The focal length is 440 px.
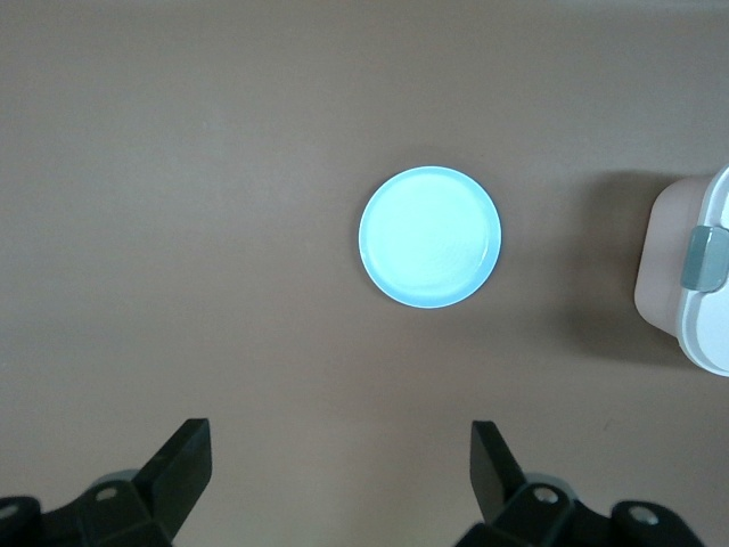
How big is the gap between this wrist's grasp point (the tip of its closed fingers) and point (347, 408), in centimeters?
49.0

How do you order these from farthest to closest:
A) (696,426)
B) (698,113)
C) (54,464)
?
(54,464)
(696,426)
(698,113)

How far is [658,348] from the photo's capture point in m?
0.609

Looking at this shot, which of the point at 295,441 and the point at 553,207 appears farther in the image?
the point at 295,441

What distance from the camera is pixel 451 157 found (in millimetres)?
580

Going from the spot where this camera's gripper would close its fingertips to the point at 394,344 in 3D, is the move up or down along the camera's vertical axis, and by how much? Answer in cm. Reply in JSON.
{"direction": "down", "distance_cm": 3.1}

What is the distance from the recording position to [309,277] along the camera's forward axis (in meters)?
0.610

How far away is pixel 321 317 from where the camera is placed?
618 mm

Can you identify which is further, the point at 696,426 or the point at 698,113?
the point at 696,426

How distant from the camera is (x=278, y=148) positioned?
585 millimetres

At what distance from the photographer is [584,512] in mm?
106

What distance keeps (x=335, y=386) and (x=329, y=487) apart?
0.520 ft

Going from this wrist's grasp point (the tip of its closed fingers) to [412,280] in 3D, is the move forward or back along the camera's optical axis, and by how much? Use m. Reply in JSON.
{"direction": "forward", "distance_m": 0.436}

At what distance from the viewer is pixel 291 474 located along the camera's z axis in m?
0.655

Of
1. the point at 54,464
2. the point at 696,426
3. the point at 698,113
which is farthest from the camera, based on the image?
the point at 54,464

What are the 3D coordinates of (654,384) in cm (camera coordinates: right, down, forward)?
(40.3, 15.0, 61.6)

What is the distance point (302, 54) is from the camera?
1.859ft

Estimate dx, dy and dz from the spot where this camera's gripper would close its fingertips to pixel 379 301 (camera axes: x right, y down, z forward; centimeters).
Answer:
(2.7, -3.0, 44.8)

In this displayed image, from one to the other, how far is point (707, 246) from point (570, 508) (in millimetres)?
448

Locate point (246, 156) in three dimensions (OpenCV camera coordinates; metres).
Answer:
(-0.162, -0.162, 0.588)

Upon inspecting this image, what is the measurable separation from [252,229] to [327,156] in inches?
5.59

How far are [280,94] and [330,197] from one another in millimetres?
149

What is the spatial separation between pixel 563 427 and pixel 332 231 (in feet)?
1.418

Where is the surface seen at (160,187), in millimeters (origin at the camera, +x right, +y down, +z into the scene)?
(-283, -124, 598)

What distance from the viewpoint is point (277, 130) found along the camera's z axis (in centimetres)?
58.2

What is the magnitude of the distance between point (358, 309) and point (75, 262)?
404mm
